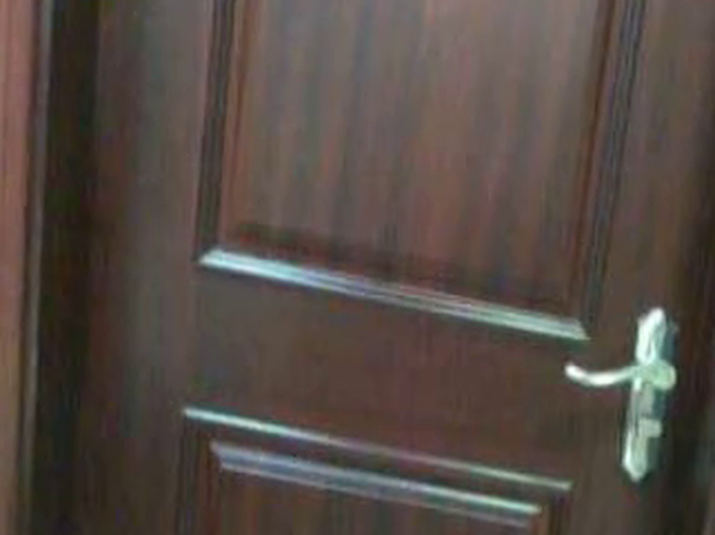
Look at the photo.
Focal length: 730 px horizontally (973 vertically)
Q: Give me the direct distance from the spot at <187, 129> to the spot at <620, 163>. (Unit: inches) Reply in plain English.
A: The distance of the spot at <187, 129> from the spot at <620, 163> is about 18.7 inches.
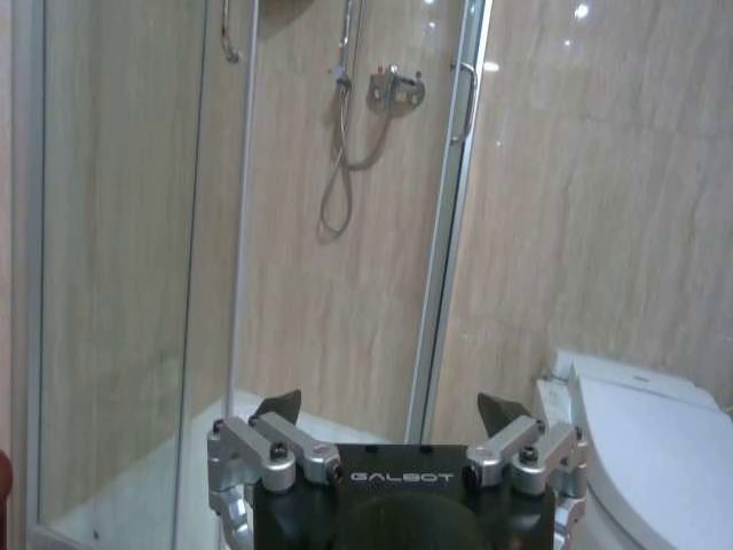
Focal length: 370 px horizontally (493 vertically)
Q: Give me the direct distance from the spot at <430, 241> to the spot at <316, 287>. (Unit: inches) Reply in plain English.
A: The distance of the spot at <430, 241> from the spot at <316, 287> is about 18.9 inches.
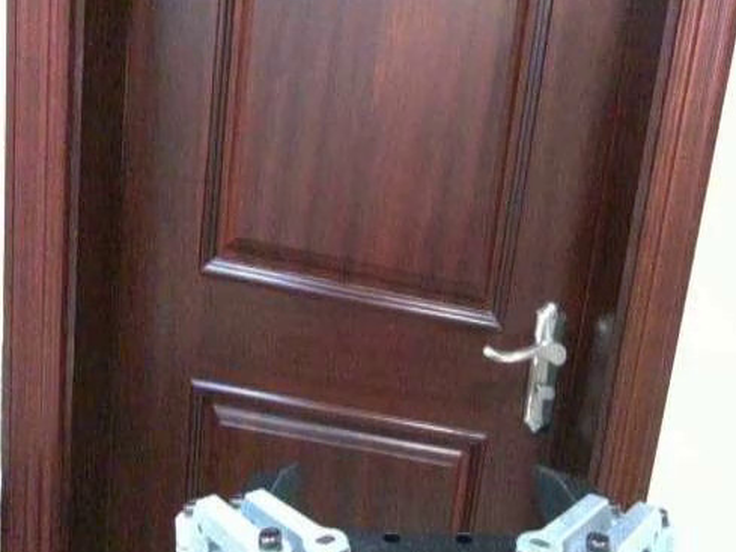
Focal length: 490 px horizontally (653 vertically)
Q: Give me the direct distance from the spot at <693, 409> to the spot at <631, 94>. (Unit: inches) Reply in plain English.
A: The distance of the spot at <693, 409> from the spot at <631, 94> is about 13.0 inches.
